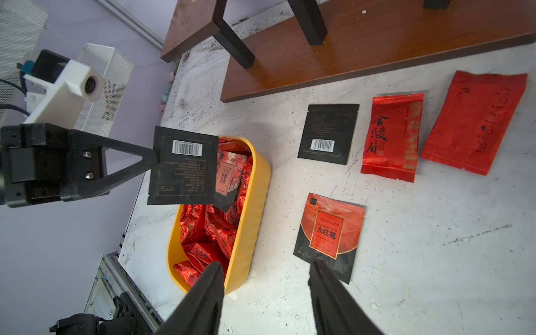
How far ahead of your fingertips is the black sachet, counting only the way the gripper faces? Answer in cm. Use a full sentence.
The black sachet lies ahead of the gripper tips, along the gripper axis, by 14.7 centimeters.
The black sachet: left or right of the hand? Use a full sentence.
To grasp the black sachet, the jaws have to slide left.
